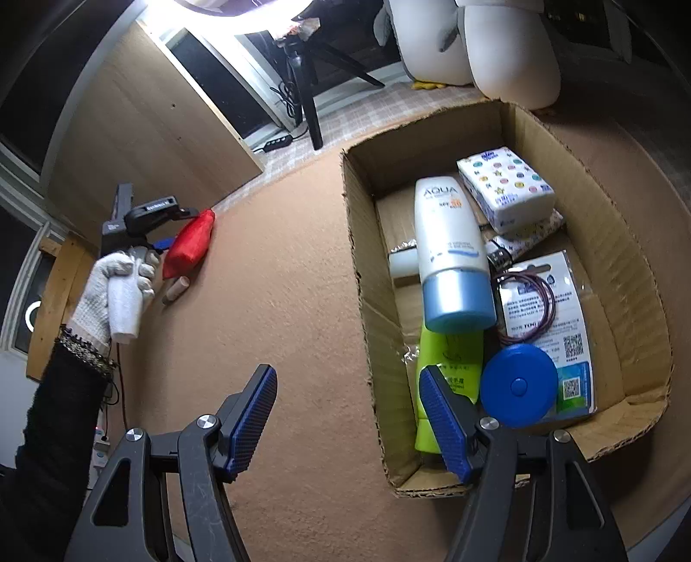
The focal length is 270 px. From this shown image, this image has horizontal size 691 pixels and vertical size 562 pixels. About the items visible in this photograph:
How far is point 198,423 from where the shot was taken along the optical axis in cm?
7.1

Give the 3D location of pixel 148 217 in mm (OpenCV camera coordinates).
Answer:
(-278, -115, 284)

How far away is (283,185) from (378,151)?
0.185 metres

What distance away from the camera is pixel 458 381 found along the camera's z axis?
0.143m

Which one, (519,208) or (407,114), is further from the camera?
(407,114)

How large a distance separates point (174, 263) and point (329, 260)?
0.273 metres

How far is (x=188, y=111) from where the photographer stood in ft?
0.955

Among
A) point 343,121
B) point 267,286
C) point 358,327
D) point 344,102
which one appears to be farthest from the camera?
point 344,102

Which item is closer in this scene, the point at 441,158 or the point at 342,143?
the point at 441,158

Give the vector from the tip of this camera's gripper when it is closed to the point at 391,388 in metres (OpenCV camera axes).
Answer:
(0.024, 0.013, 0.013)

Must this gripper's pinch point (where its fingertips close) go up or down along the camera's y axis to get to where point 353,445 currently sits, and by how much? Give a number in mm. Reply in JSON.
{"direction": "down", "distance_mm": 73}

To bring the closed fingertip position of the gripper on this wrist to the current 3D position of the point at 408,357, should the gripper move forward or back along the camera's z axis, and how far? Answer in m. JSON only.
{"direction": "forward", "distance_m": 0.050}

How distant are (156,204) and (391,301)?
34.4cm

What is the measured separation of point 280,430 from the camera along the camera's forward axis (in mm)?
211

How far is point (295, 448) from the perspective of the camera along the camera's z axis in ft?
0.651

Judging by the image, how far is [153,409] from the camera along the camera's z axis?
1.052 feet

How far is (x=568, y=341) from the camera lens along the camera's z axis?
119mm

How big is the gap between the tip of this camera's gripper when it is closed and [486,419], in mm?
72

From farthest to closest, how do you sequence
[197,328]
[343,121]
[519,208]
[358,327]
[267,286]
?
[343,121] > [197,328] > [267,286] > [358,327] > [519,208]

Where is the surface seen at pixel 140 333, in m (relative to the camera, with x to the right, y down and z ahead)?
(-0.435, 0.069, 0.433)

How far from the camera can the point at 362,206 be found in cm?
20.6

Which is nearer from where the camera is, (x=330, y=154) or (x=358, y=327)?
(x=358, y=327)

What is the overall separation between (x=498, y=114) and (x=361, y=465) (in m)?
0.316

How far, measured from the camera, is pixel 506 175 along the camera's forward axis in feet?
0.515

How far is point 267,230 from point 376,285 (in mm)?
207

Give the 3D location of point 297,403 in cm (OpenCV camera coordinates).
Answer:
(-4.2, 8.9, 21.4)

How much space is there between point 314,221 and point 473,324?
21.1cm
